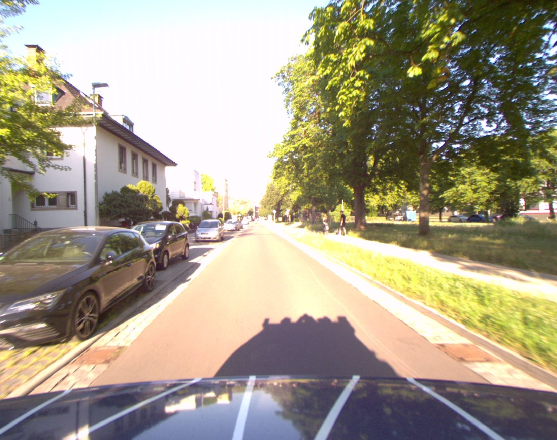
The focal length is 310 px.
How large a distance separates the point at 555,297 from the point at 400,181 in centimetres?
1977

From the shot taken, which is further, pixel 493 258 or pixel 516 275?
pixel 493 258

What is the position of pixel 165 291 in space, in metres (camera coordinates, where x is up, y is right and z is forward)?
(-1.72, -2.76, 7.16)

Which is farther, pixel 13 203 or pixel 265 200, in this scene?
pixel 265 200

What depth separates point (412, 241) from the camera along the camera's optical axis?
17842mm

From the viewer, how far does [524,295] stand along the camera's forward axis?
6.98 metres

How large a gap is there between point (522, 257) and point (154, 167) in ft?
91.6

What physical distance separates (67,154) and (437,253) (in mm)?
13007

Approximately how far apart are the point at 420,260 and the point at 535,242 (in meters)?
5.81

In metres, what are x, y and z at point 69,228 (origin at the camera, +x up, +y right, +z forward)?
(-0.49, -12.84, 17.59)

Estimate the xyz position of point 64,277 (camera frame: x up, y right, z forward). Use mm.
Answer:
(-790, -2974, 3965)

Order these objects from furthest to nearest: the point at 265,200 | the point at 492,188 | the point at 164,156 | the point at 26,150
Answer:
the point at 265,200 > the point at 492,188 > the point at 164,156 > the point at 26,150

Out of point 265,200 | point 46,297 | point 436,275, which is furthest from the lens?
point 265,200

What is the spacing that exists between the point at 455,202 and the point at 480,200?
13.5ft

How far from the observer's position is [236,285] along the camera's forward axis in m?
7.55

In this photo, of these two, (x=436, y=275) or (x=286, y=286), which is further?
(x=436, y=275)

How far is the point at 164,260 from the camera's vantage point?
9015 mm

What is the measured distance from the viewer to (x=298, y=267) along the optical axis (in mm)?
11868

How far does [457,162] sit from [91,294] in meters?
17.5

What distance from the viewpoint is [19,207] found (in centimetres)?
1730

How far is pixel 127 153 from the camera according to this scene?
2238 centimetres

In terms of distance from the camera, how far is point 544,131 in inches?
599

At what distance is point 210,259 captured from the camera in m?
12.5
